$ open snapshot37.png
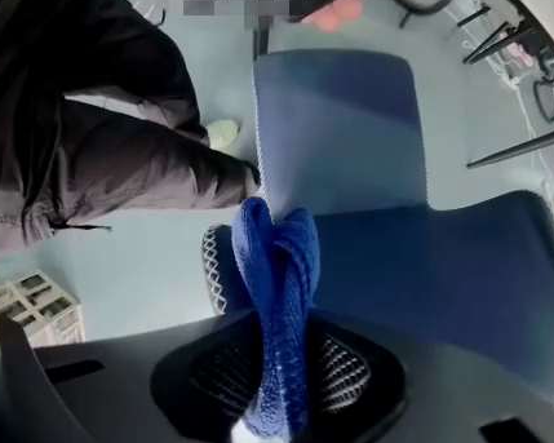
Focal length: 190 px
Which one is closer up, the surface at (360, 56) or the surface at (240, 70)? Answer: the surface at (360, 56)
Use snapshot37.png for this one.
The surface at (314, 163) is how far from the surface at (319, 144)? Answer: about 3.9cm
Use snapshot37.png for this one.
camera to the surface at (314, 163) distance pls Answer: about 37.4cm
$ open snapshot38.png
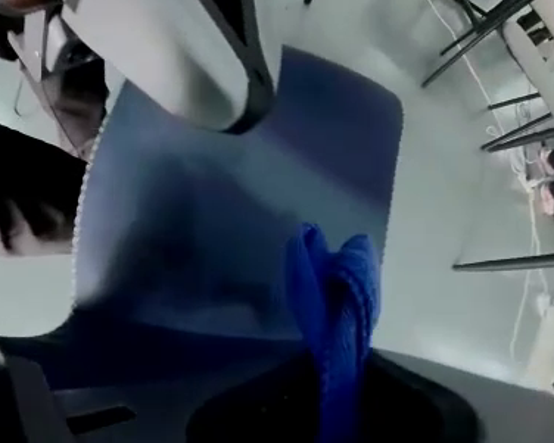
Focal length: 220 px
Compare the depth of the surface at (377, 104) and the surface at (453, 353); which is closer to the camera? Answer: the surface at (377, 104)
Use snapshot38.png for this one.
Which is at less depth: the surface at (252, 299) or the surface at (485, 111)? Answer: the surface at (252, 299)
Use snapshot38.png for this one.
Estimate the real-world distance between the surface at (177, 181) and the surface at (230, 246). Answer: about 8.8cm
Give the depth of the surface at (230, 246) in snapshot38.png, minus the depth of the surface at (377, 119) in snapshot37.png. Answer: -11.5cm
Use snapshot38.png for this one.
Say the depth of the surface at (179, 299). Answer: about 23.1cm
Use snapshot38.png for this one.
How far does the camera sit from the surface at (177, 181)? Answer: about 24.1cm
